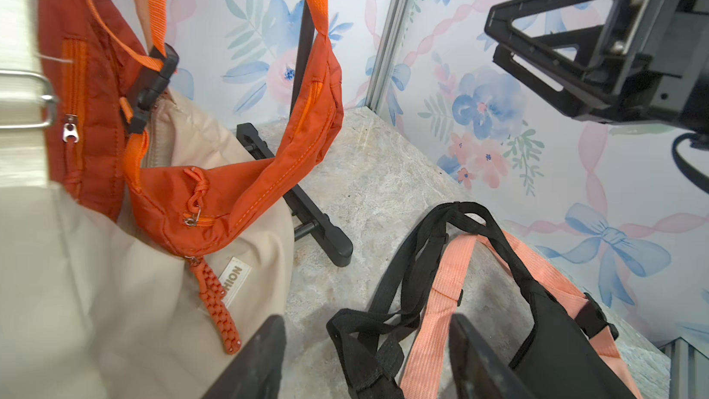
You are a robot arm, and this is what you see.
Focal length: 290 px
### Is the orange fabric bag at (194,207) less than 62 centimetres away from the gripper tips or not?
Yes.

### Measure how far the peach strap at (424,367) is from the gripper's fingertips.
29.0 centimetres.

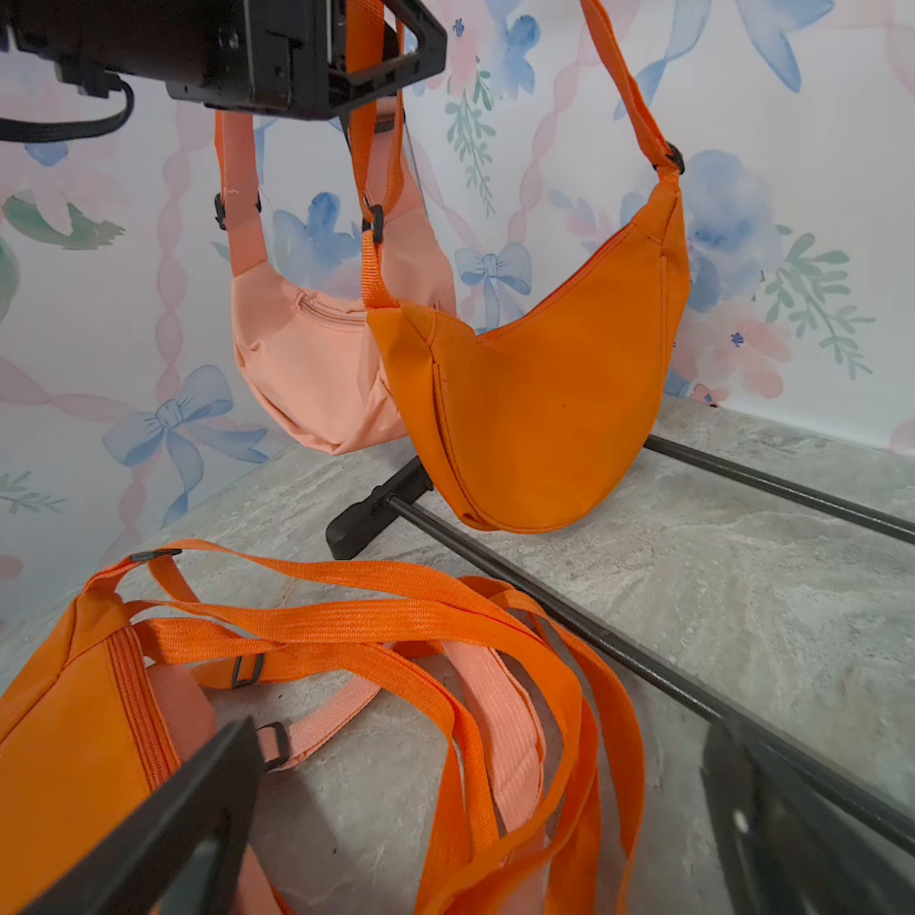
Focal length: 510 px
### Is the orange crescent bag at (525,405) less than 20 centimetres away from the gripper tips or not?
No.

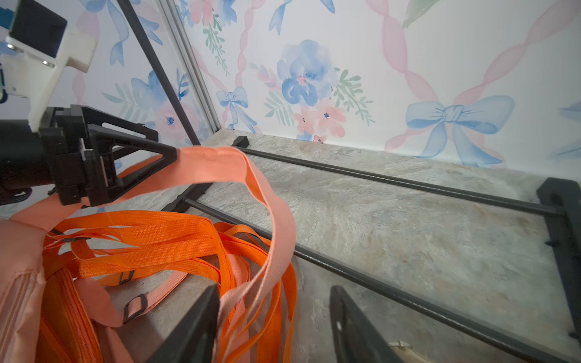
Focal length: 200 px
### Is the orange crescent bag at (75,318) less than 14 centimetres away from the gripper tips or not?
No.

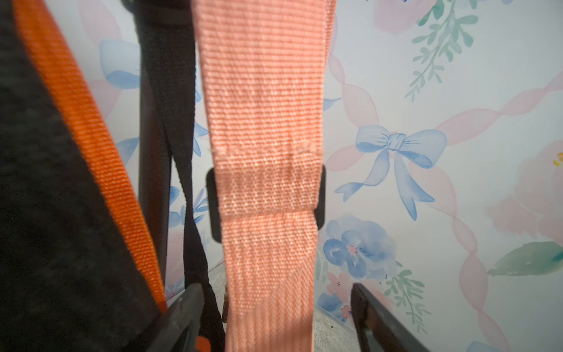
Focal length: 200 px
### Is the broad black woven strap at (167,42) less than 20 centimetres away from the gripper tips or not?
Yes.

